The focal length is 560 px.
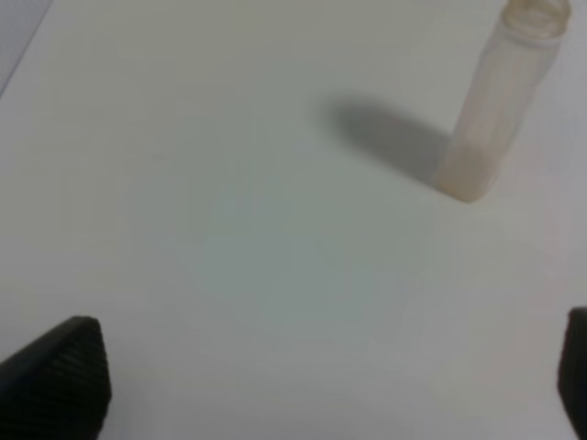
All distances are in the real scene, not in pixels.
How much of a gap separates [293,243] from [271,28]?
267mm

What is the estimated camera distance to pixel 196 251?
382 mm

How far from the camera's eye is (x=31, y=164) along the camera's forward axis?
1.406ft

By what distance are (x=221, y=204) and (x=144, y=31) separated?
0.238 metres

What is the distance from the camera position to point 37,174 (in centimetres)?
42.2

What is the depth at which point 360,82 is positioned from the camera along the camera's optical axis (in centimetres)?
51.1

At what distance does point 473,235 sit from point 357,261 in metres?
0.089

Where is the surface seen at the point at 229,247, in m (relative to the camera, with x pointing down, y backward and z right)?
(0.021, -0.386, -0.043)

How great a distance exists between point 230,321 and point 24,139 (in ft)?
0.772

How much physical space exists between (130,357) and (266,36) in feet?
1.143

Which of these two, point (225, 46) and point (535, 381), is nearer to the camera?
point (535, 381)

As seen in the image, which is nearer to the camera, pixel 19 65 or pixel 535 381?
pixel 535 381

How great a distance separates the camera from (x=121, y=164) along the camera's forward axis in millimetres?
432

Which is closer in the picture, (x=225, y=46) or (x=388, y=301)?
(x=388, y=301)

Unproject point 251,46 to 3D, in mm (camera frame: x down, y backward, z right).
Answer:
(-164, -539, -39)

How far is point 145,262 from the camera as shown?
375mm

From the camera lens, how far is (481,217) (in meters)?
0.413

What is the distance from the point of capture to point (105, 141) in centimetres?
44.7

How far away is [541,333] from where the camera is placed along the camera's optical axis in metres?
0.353

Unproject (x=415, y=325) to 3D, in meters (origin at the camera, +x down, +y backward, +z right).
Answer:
(0.069, -0.352, 0.078)

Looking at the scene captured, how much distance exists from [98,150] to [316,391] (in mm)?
255
